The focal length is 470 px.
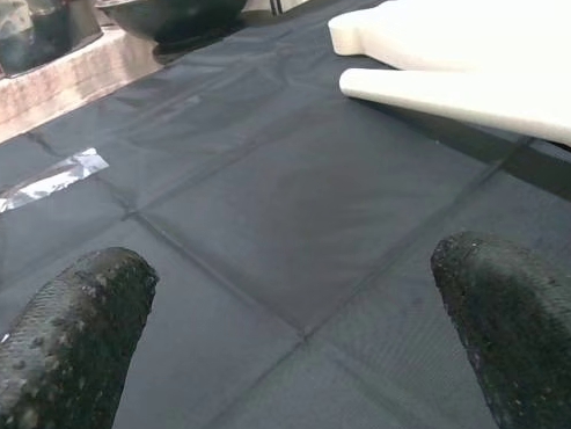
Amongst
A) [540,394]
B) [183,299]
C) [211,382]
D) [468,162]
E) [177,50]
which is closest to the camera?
[540,394]

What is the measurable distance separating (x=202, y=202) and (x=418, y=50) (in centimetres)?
25.8

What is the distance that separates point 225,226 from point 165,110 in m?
0.28

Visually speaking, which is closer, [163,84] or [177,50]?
[163,84]

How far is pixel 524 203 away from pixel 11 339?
10.57 inches

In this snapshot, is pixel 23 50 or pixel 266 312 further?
pixel 23 50

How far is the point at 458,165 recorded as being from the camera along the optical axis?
1.030 feet

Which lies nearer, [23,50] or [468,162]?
[468,162]

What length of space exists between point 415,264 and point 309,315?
6.2 cm

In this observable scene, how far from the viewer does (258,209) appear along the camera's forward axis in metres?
0.32

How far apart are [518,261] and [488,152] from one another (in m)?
0.26

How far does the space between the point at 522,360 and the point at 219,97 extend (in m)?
0.49

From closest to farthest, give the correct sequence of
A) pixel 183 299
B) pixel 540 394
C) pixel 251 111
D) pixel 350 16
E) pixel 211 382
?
pixel 540 394, pixel 211 382, pixel 183 299, pixel 251 111, pixel 350 16

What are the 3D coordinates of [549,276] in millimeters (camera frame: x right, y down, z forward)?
(42, 10, 76)

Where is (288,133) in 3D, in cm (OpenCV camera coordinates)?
(0.2, -7.0, 40.9)

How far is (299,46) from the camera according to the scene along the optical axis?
2.021 ft

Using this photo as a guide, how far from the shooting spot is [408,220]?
10.92 inches

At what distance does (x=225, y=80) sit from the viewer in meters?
0.57

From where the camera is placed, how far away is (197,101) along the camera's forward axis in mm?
538

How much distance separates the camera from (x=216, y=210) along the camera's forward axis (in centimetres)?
33.3

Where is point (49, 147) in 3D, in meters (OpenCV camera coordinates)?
(-0.275, -0.078, 0.532)

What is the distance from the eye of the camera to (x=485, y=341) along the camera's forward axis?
8.5 centimetres

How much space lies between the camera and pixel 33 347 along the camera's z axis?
6.1cm
